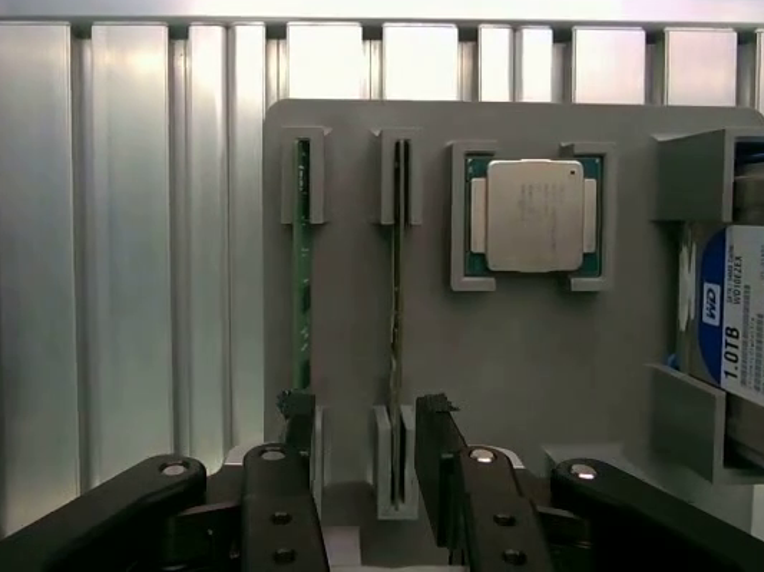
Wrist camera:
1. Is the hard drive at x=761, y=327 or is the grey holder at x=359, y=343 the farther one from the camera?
The grey holder.
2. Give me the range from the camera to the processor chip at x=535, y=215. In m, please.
0.216 m.
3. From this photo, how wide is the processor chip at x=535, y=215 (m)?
0.037 m.
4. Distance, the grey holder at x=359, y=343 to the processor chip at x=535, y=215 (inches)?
3.4 in.
